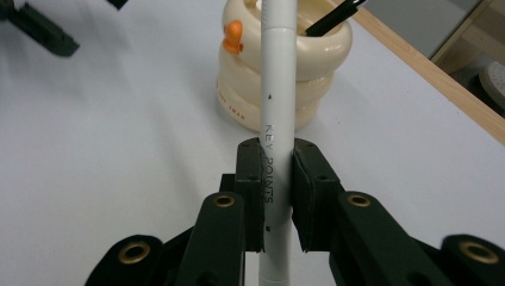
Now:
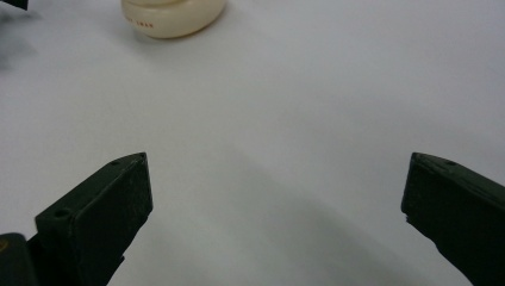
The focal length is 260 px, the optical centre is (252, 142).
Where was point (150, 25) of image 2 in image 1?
[242, 116]
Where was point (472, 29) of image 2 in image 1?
out of view
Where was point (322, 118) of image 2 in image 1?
out of view
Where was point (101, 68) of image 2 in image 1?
[176, 133]
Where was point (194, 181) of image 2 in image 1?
out of view
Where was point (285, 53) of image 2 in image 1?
hidden
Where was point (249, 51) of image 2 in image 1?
hidden
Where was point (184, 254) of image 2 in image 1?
out of view
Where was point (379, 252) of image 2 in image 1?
out of view
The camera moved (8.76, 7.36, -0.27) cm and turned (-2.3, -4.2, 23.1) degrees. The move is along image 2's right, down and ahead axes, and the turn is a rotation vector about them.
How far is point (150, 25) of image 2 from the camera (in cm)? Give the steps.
Match in image 1: (242, 116)
Lens distortion: small
With the camera's turn undone = (242, 116) rotated by (2.3, 4.2, -23.1) degrees = (249, 108)
Disparity in x = 249 − 150 = 99 px
Pixels from centre = 249 − 252 = -3 px
Depth = (focal length × move right − pixels from centre × move ahead) ÷ disparity = (260 × 8.76 − (-3) × (-0.27)) ÷ 99 = (2277.6 − 0.81) ÷ 99 = 2276.79 ÷ 99 = 23.0 cm
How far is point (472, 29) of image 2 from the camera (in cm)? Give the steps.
Match in image 1: out of view, so can't triangulate
Estimated depth ≈ 20.8 cm
